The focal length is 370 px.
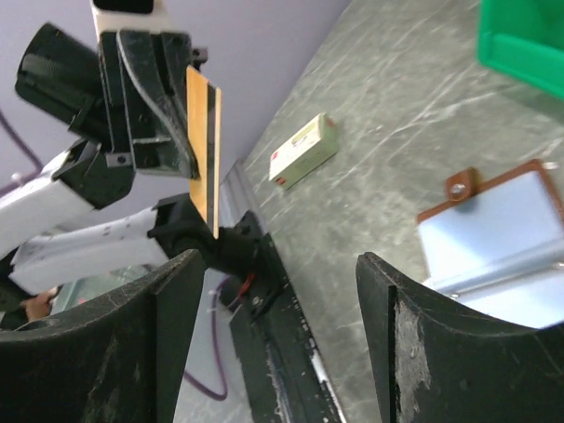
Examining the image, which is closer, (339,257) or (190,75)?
(190,75)

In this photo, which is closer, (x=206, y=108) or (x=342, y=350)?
(x=206, y=108)

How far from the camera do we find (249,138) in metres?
0.754

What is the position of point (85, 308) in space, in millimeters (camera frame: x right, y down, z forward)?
(-48, 24, 90)

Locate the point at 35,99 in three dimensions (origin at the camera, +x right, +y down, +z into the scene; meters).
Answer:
(-0.197, -0.089, 0.297)

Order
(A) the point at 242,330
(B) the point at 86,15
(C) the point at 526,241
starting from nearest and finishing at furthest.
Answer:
(C) the point at 526,241, (A) the point at 242,330, (B) the point at 86,15

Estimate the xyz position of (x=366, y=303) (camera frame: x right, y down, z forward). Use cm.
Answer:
(3.0, 3.3, 12.9)

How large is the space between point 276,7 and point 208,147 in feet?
1.812

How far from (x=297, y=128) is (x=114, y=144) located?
376 millimetres

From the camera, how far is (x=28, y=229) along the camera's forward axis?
0.421 meters

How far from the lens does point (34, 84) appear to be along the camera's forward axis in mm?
290

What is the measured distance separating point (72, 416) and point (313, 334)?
1.120 ft

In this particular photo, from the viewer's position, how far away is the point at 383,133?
0.421 metres

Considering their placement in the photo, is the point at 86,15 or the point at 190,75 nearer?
the point at 190,75

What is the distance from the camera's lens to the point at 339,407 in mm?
319

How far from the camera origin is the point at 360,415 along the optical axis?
11.75 inches

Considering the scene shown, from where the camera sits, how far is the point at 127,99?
0.864 feet

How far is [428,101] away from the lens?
381 millimetres

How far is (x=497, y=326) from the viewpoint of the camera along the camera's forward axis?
6.5 centimetres

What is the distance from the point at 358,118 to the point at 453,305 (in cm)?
42.1

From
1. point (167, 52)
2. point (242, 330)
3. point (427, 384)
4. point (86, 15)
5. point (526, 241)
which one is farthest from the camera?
point (86, 15)

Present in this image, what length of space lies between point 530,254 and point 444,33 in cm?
28.4

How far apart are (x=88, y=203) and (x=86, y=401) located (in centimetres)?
37.1
